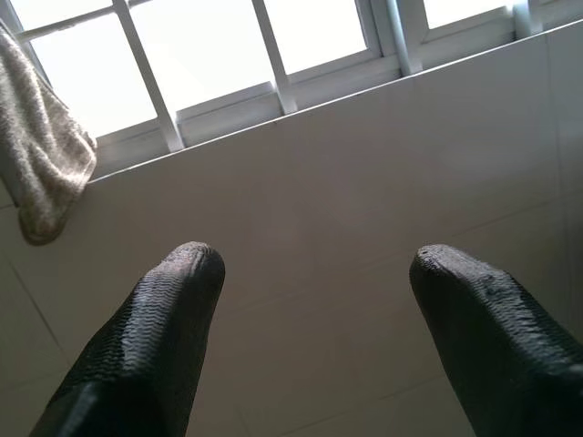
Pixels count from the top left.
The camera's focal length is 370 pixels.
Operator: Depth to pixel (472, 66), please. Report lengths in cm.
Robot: around 45.7 centimeters
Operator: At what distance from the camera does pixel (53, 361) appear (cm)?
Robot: around 47.7 centimeters
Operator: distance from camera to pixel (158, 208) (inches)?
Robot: around 17.5 inches
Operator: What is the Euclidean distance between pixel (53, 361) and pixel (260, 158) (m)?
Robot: around 0.376 meters
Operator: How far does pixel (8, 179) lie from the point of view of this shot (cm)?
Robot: around 40.5 centimeters
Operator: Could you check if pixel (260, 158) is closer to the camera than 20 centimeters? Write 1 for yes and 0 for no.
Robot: 0
